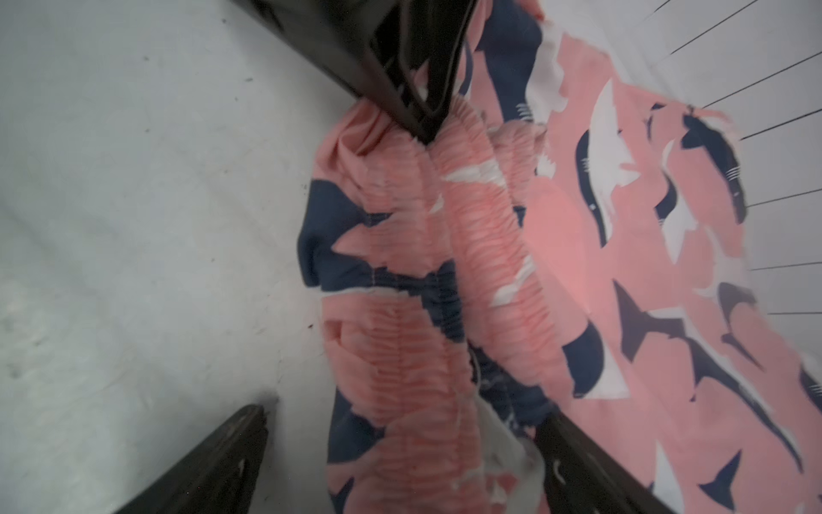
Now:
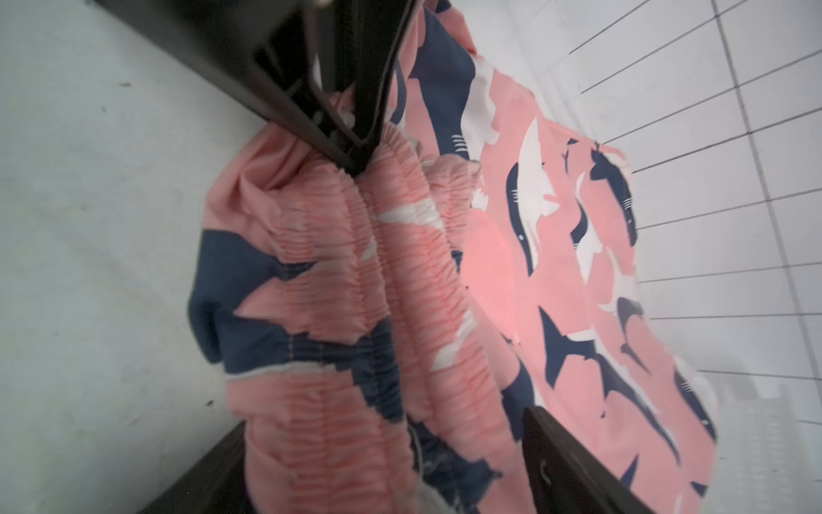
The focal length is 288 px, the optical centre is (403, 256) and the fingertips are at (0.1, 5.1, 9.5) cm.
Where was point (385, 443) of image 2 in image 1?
[448, 356]
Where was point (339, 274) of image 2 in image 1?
[412, 223]
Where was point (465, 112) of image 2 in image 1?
[530, 80]
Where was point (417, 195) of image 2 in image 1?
[482, 157]
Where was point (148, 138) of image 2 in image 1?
[265, 119]
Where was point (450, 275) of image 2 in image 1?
[510, 226]
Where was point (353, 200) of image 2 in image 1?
[424, 163]
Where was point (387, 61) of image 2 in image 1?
[457, 36]
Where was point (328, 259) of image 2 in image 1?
[403, 211]
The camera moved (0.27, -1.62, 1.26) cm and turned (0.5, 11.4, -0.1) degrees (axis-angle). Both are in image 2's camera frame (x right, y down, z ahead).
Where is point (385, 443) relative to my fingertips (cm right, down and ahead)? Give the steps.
Same point in image 1: (448, 356)
Lens distortion: small
Corrected for the turn = (448, 356) rotated by (-0.5, -11.4, 0.1) degrees = (390, 358)
Parallax in y = 358 - 443 = -85 px
Pixels from centre = 358 - 256 = 102 px
Depth = (focal length * move down - pixels from centre * move ahead) / parallax = (288 * (-1.62) - 102 * 1.26) / (-85) = (-466.56 - 128.52) / (-85) = -595.08 / (-85) = 7.0 cm
Right of the camera: about -0.5 cm
Down from the camera: about 4.2 cm
Offset = (right, down, depth) - fingertips = (-0.5, 4.2, 7.0) - (0.1, 5.1, 9.5) = (-0.6, -0.9, -2.5) cm
If I closed now, would that point be between the fingertips? no
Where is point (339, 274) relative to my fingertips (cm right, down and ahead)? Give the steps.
Same point in image 1: (412, 223)
Lens distortion: small
Corrected for the turn = (412, 223) rotated by (-0.5, -11.4, 0.1) degrees = (354, 225)
Parallax in y = 225 - 274 = -49 px
Pixels from centre = 225 - 256 = -31 px
Depth = (focal length * move down - pixels from centre * move ahead) / parallax = (288 * (-1.62) - (-31) * 1.26) / (-49) = (-466.56 - (-39.06)) / (-49) = -427.5 / (-49) = 8.7 cm
Right of the camera = (x - centre x) * depth / focal length = (339 - 403) * 8.7 / 288 = -1.9 cm
Down from the camera = (y - centre y) * depth / focal length = (274 - 256) * 8.7 / 288 = 0.5 cm
Offset = (right, down, depth) - fingertips = (-1.9, 0.5, 8.7) - (0.1, 5.1, 9.5) = (-2.0, -4.6, -0.8) cm
If I closed now, would that point be between the fingertips? no
